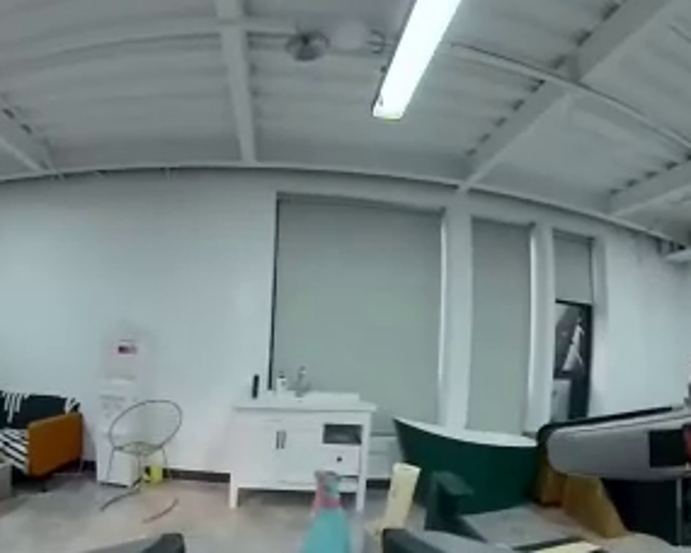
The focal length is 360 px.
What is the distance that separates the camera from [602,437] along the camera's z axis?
174 millimetres

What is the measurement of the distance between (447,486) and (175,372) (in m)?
2.640

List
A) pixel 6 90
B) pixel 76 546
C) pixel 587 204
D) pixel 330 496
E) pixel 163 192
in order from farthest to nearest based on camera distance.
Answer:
pixel 587 204
pixel 163 192
pixel 6 90
pixel 76 546
pixel 330 496

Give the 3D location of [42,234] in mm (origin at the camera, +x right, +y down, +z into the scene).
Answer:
(-2638, -514, 2634)

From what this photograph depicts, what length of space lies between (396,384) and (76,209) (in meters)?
3.228

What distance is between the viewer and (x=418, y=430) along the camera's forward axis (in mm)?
2411

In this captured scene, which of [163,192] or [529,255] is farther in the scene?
[529,255]

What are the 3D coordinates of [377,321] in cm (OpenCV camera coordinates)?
(27.6, 38.0, 317.0)

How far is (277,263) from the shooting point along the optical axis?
3109mm

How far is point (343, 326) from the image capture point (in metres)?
3.097

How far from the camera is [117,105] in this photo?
228.3cm

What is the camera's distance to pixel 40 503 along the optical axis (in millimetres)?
1533

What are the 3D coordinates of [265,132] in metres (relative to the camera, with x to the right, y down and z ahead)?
(-0.598, -1.161, 2.859)

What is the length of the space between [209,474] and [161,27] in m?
3.084

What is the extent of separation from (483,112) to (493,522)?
286.1 centimetres

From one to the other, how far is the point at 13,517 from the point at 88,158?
2.813m

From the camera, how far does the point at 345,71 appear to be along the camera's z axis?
2.247 m

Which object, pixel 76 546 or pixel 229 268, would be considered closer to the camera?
pixel 76 546

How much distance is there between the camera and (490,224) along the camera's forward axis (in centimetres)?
359.2

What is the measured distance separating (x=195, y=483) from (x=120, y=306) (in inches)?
62.86

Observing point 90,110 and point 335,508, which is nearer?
point 335,508

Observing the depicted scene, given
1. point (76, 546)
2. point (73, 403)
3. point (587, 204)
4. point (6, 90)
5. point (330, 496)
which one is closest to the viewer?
point (330, 496)

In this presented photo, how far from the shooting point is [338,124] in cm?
280.7
